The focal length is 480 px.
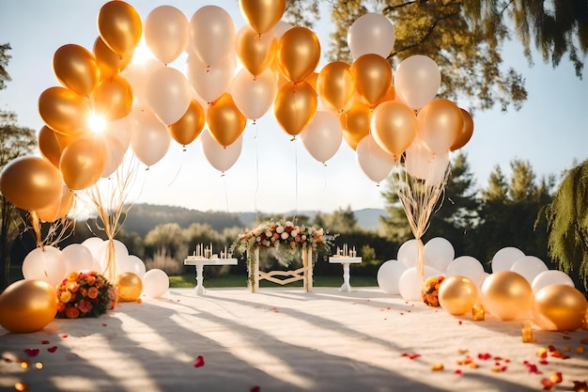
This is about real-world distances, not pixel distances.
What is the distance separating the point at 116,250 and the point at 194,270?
5697mm

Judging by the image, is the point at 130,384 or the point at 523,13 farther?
the point at 523,13

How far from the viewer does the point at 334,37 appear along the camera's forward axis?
9.48m

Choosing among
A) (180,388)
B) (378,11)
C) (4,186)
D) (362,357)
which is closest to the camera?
(180,388)

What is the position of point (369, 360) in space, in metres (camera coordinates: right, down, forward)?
(0.56, 1.22, 3.57)

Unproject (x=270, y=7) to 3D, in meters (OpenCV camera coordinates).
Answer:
(-0.23, -1.84, 4.68)

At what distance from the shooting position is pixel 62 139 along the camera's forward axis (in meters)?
5.42

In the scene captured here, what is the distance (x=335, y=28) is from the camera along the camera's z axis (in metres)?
9.38

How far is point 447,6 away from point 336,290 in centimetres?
559

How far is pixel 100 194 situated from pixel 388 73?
3.73m

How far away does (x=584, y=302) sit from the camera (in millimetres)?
4504

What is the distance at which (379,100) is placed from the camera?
5.39 metres

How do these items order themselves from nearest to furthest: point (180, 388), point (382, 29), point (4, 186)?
1. point (180, 388)
2. point (4, 186)
3. point (382, 29)

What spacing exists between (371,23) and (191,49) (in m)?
2.07

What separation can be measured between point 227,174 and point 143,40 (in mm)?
1889

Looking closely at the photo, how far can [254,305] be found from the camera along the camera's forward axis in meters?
6.89

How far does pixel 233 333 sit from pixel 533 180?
13.7 meters

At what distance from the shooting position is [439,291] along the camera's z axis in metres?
5.83

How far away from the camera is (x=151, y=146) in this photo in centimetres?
573

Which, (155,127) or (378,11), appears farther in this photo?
(378,11)

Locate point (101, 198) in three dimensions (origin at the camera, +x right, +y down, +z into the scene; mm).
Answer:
(-2406, 35, 6012)

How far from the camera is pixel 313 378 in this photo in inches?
122

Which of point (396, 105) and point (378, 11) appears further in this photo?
point (378, 11)
